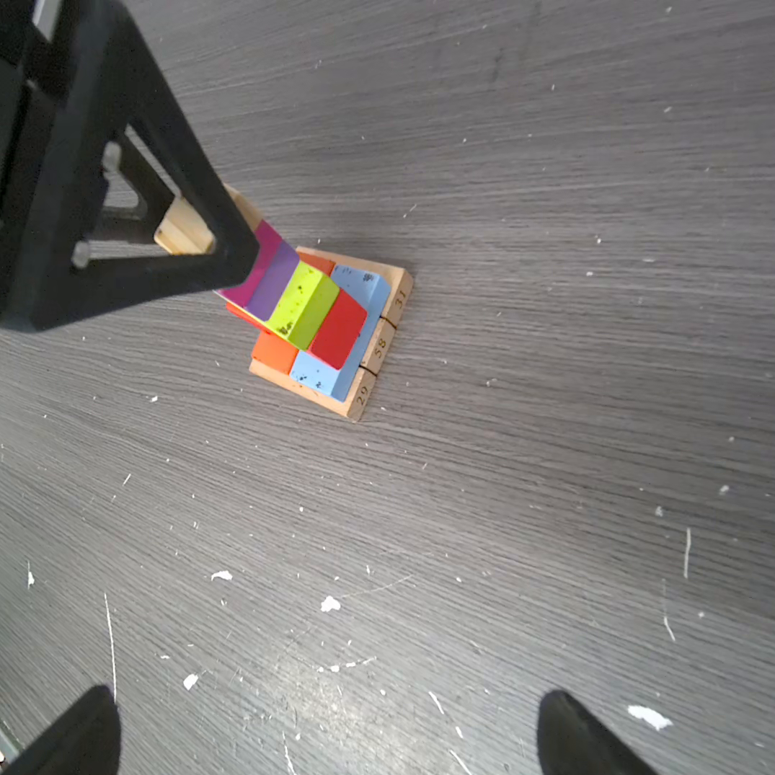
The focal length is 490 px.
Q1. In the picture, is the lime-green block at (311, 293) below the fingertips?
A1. No.

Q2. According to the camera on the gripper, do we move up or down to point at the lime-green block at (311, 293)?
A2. Should be up.

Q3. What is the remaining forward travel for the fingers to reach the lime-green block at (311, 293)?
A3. 140 millimetres from the fingertips.

